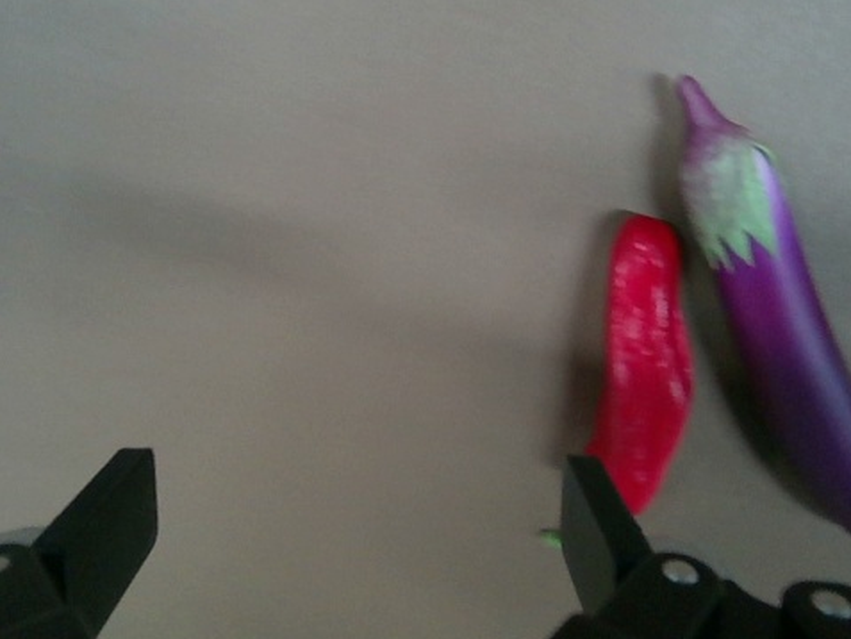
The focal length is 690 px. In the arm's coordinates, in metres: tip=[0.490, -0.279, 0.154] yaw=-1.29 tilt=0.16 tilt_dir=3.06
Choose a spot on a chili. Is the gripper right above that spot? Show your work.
Chili: at (644, 361)
Going straight down, the gripper lands at: (400, 284)
Offset right in the picture: about 0.105 m
Offset up in the picture: about -0.025 m
Picture right, in the arm's axes = (cos(yaw), sin(yaw)) = (cos(-1.29), sin(-1.29)) = (0.277, -0.961)
Picture up, in the arm's axes = (-sin(yaw), cos(yaw)) = (0.961, 0.277)
Move = offset right * picture right + offset up * picture up = 0.105 * (0.277, -0.961) + (-0.025) * (0.961, 0.277) = (0.005, -0.108) m
New position = tip + move = (0.490, -0.279) + (0.005, -0.108) = (0.495, -0.387) m
Length of the move = sqrt(0.005^2 + (-0.108)^2) = 0.108 m
Lined up (within 0.02 m)? 0.108 >= 0.02, so no
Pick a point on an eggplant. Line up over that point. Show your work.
Eggplant: at (798, 350)
Going straight down, the gripper lands at: (400, 284)
Offset right in the picture: about 0.167 m
Offset up in the picture: about -0.019 m
Picture right, in the arm's axes = (cos(yaw), sin(yaw)) = (cos(-1.29), sin(-1.29)) = (0.277, -0.961)
Picture up, in the arm's axes = (-sin(yaw), cos(yaw)) = (0.961, 0.277)
Move = offset right * picture right + offset up * picture up = 0.167 * (0.277, -0.961) + (-0.019) * (0.961, 0.277) = (0.028, -0.166) m
New position = tip + move = (0.490, -0.279) + (0.028, -0.166) = (0.518, -0.445) m
Length of the move = sqrt(0.028^2 + (-0.166)^2) = 0.168 m
Lined up already (within 0.02 m)? 0.168 >= 0.02, so no
